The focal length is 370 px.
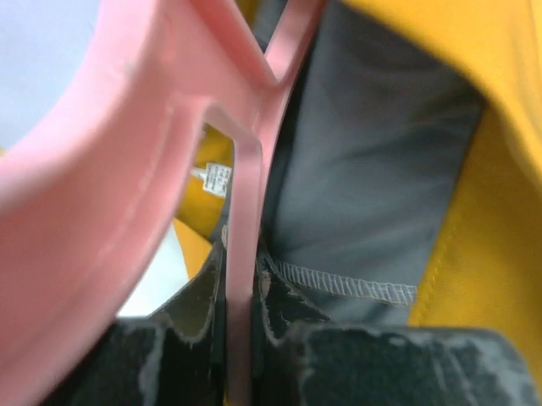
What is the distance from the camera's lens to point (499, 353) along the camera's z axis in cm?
3.5

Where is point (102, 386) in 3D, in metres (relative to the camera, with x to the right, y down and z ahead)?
(-0.014, 0.016, 0.030)

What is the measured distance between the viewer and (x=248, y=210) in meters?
0.096

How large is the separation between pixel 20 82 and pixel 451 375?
2.038 ft

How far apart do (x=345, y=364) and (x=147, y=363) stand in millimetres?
17

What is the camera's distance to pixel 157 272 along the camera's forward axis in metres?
0.426

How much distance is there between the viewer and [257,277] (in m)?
0.104

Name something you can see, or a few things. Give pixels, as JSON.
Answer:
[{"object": "pink hanger", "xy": [49, 229]}]

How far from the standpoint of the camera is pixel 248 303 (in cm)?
9.2

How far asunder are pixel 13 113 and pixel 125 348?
59.0 cm

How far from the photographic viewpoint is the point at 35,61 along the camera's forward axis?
51.1cm

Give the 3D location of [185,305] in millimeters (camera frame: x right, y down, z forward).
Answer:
(-20, 24, 82)

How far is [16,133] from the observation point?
0.494 m

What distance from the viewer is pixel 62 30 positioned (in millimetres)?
551

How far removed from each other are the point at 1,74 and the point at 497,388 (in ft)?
2.000
